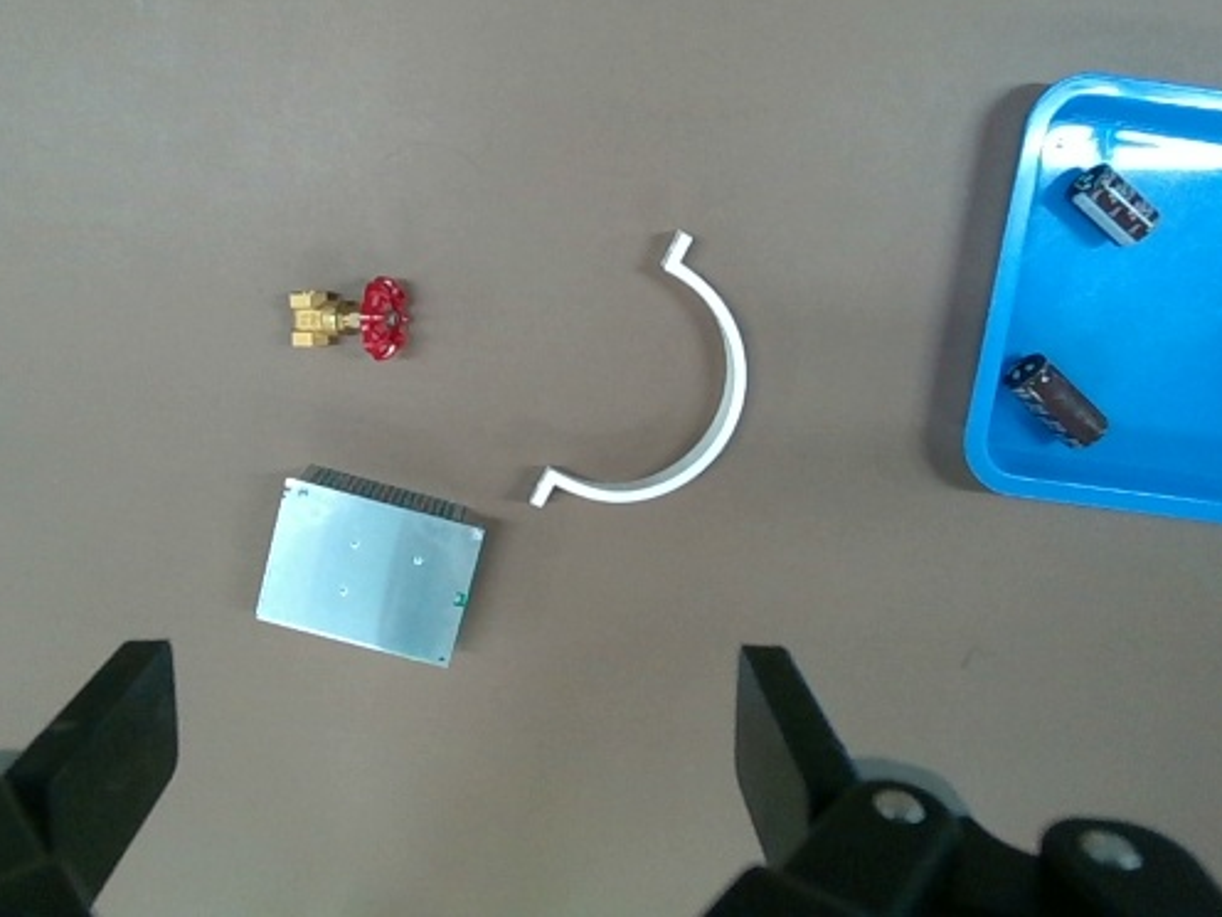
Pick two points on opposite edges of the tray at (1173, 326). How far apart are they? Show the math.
True size ~ 26.1 cm
Opposite edges: (1126, 508), (1182, 87)
Size in pixels = sqrt((1182 - 1126)**2 + (508 - 87)**2) = 425 px
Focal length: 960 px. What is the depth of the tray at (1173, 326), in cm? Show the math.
Distance from the camera = focal length * true size / size in pixels = 960 * 26.1 / 425 = 59.0 cm
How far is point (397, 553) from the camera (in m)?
0.608
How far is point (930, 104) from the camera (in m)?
0.600
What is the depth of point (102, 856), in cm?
12.4
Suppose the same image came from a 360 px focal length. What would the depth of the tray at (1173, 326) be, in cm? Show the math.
Distance from the camera = focal length * true size / size in pixels = 360 * 26.1 / 425 = 22.1 cm
